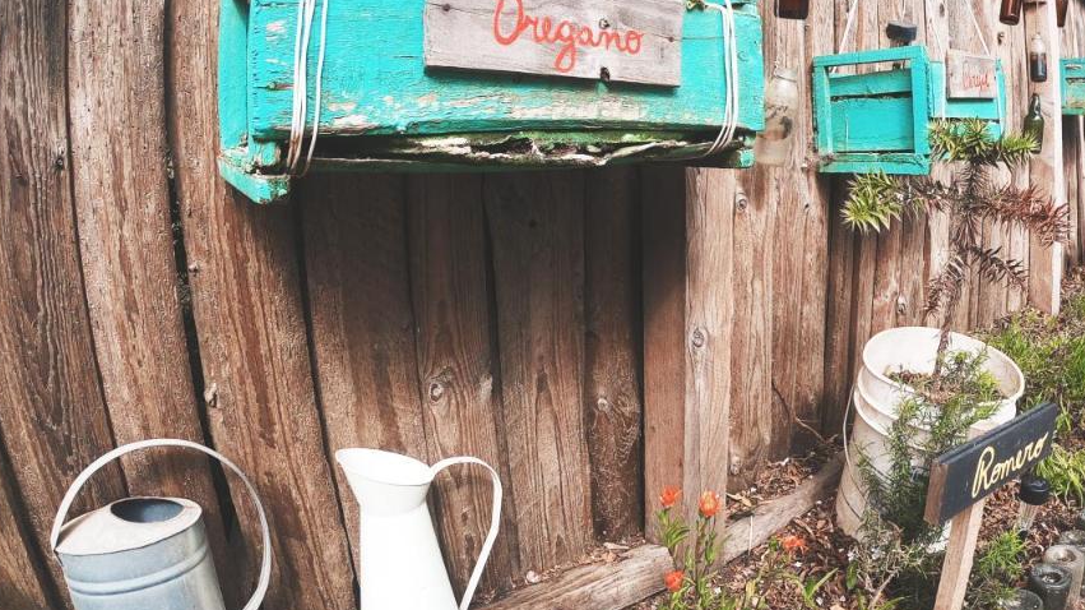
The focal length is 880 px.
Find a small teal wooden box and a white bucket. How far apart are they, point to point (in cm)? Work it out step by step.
Small teal wooden box: pixel (448, 101), depth ≈ 82.4 cm
White bucket: pixel (891, 397), depth ≈ 148.7 cm
Offset in the image plane ≈ 71.6 cm
Depth offset = 148.7 - 82.4 = 66.3 cm
Distance = √(offset in the image plane² + depth offset²) = √(71.6² + 66.3²) = 97.6 cm
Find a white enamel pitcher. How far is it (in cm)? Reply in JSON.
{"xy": [407, 564], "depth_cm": 109.5}
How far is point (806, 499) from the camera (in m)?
1.658
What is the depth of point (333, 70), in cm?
77.7
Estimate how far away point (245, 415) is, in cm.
106.2
